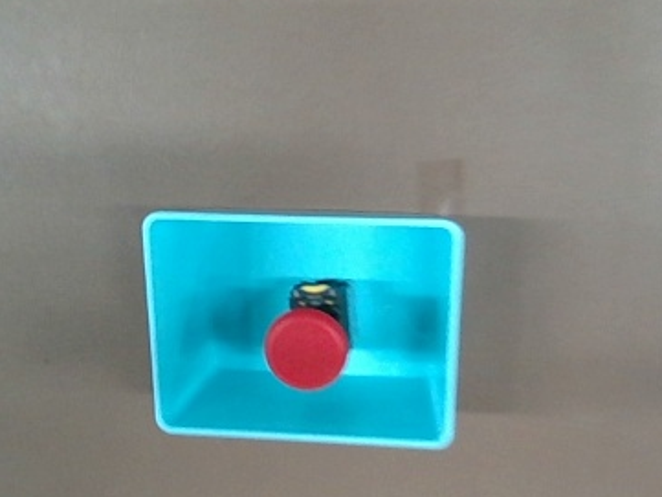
**nearer the camera? point <472, 191> or the red button located at <308, 349>
Answer in a sentence.**
Depth-wise, of point <472, 191> and the red button located at <308, 349>, the nearer is the red button located at <308, 349>.

**How far from the camera would you say point <393, 309> is? Answer in a sentence.**
The distance from the camera to point <393, 309> is 15.4 inches.

**how far the red button located at <308, 349> from the cyan box located at <184, 323>
Reply in plain English.**
Straight-line distance, the red button located at <308, 349> to the cyan box located at <184, 323>: 3.1 inches.

**Depth to the cyan box located at <184, 323>, please. Answer in a sentence.**
Looking through the camera, the cyan box located at <184, 323> is about 14.3 inches away.

